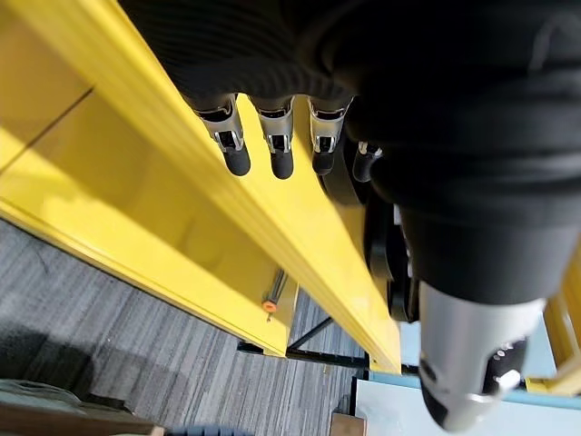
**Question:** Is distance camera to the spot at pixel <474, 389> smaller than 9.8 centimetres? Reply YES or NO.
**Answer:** YES

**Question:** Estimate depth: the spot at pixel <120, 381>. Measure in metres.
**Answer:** 0.575 metres

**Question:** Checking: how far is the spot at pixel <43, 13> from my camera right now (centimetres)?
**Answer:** 11.5 centimetres

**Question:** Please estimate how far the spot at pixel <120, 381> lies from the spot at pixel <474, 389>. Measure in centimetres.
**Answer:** 69.5 centimetres

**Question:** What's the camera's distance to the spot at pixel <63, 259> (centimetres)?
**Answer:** 50.7 centimetres

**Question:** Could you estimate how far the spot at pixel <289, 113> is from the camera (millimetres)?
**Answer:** 136 millimetres

